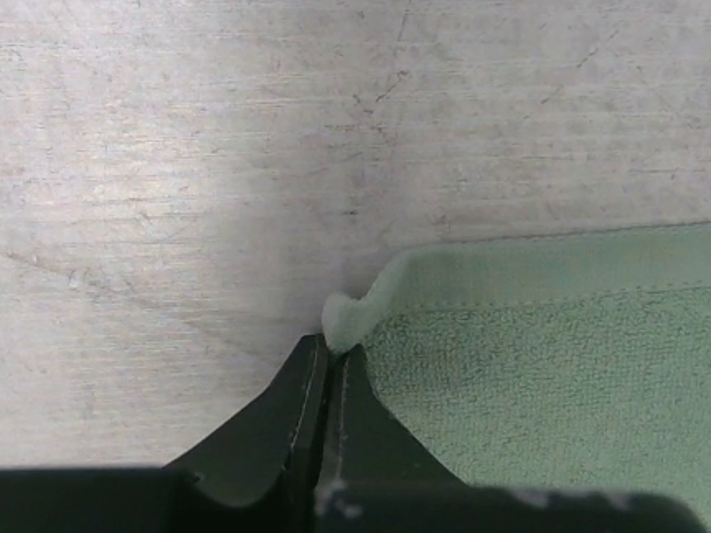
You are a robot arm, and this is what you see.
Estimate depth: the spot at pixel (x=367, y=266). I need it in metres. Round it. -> 0.14
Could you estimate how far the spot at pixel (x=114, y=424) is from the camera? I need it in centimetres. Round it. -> 16
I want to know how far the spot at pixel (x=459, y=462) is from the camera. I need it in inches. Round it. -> 7
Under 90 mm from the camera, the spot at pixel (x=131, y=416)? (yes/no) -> No.
